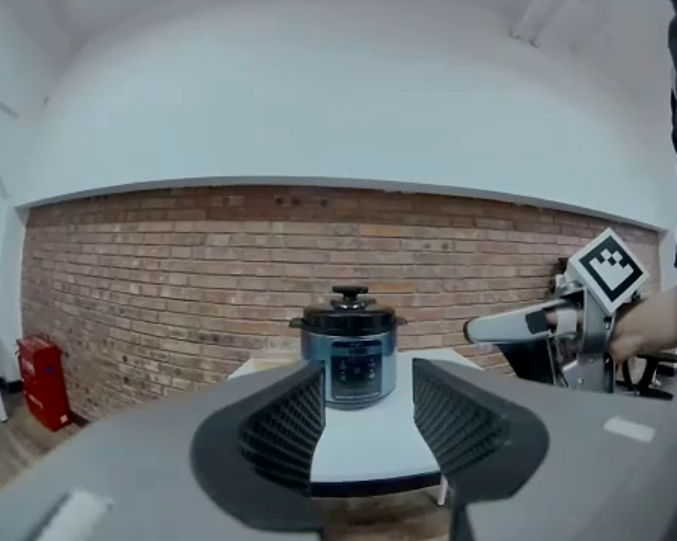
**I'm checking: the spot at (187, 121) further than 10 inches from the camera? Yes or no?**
yes

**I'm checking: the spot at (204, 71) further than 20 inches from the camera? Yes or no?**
yes

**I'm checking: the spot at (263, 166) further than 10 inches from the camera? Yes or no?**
yes

